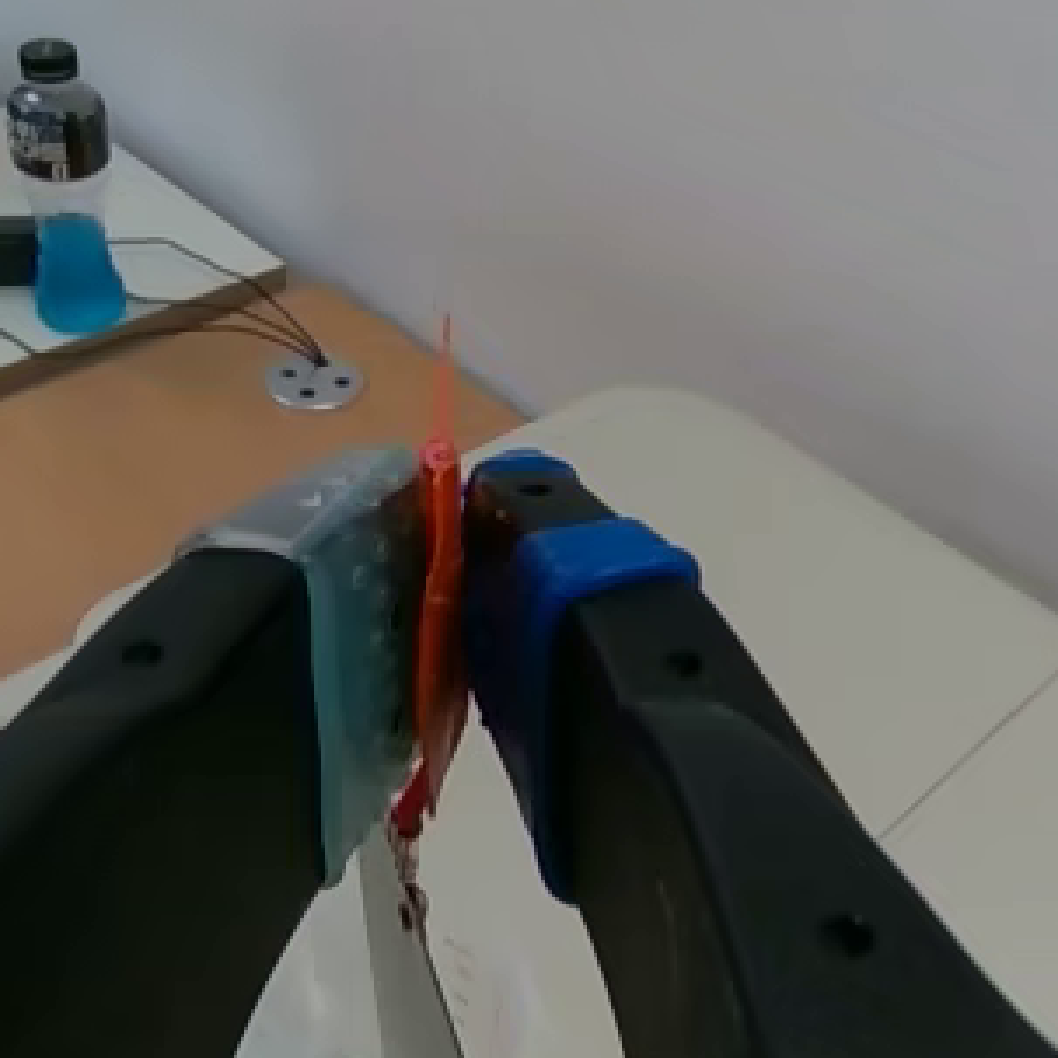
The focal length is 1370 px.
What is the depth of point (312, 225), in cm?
118.9
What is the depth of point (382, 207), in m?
1.105
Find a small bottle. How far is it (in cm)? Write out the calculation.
Position in the image: (57, 113)
Edges: (50, 39), (79, 334)
Span in pixels = sqrt((79 - 50)^2 + (334 - 39)^2) = 296 px
Physical span ≈ 23.3 cm
Depth = focal length * physical span / span in pixels = 1370 * 23.3 / 296 = 107.8 cm
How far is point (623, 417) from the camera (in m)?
0.719
